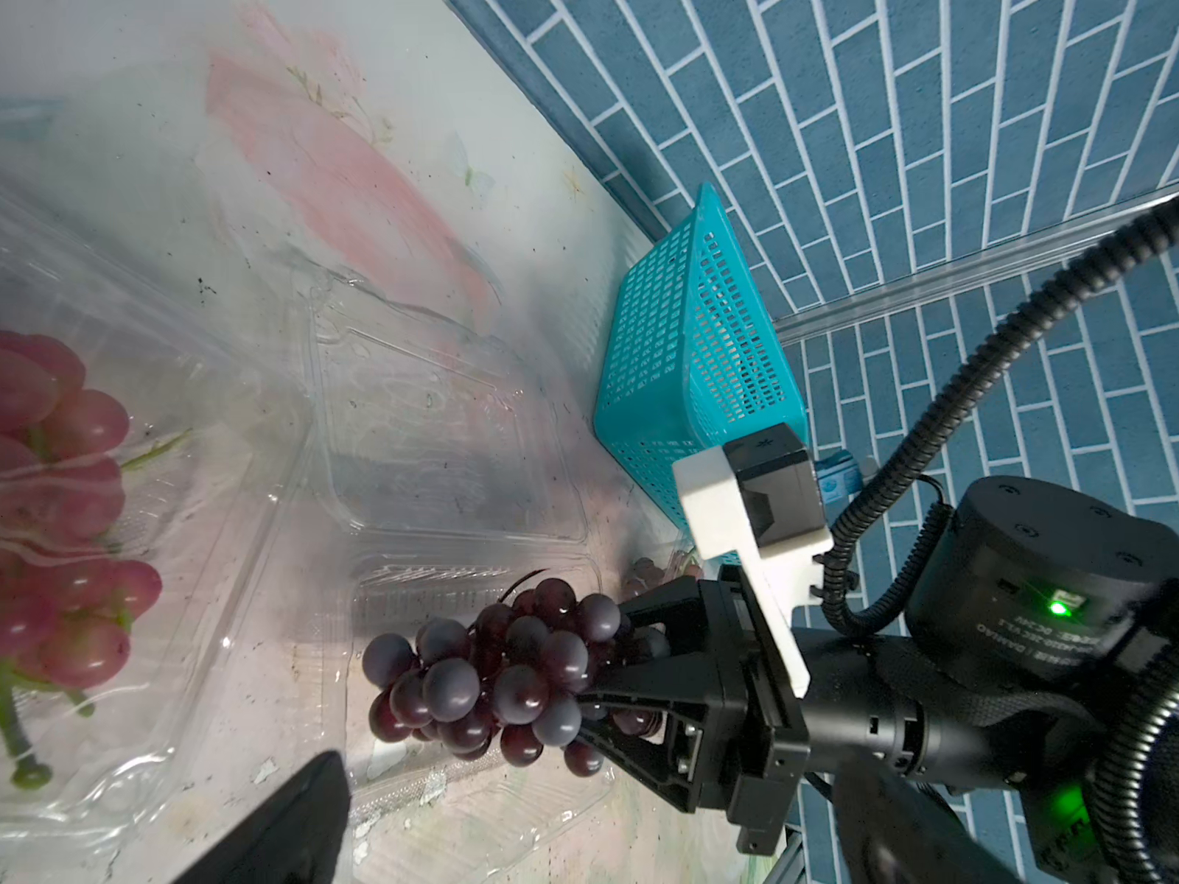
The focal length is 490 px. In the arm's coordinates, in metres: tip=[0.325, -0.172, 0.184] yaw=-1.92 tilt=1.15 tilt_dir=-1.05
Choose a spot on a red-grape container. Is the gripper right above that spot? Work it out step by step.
Red-grape container: at (19, 636)
Going straight down, the gripper lands at: (218, 696)
Error right in the picture ≈ -0.062 m
Error up in the picture ≈ 0.021 m
Picture right, in the arm's axes = (cos(yaw), sin(yaw)) = (cos(-1.92), sin(-1.92)) = (-0.342, -0.940)
Picture up, in the arm's axes = (-sin(yaw), cos(yaw)) = (0.940, -0.342)
Move = error right · picture right + error up · picture up = -0.062 · (-0.342, -0.940) + 0.021 · (0.940, -0.342) = (0.041, 0.051) m
Goal = tip + move = (0.325, -0.172) + (0.041, 0.051) = (0.366, -0.121) m
Length of the move = √(0.041² + 0.051²) = 0.065 m
Lined up (within 0.02 m)? 0.065 ≥ 0.02, so no
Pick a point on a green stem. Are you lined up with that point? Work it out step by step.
Green stem: at (137, 462)
Going straight down, the gripper lands at: (218, 696)
Error right in the picture ≈ -0.041 m
Error up in the picture ≈ 0.078 m
Picture right, in the arm's axes = (cos(yaw), sin(yaw)) = (cos(-1.92), sin(-1.92)) = (-0.342, -0.940)
Picture up, in the arm's axes = (-sin(yaw), cos(yaw)) = (0.940, -0.342)
Move = error right · picture right + error up · picture up = -0.041 · (-0.342, -0.940) + 0.078 · (0.940, -0.342) = (0.087, 0.012) m
Goal = tip + move = (0.325, -0.172) + (0.087, 0.012) = (0.412, -0.160) m
Length of the move = √(0.087² + 0.012²) = 0.088 m
Lined up (within 0.02 m)? 0.088 ≥ 0.02, so no
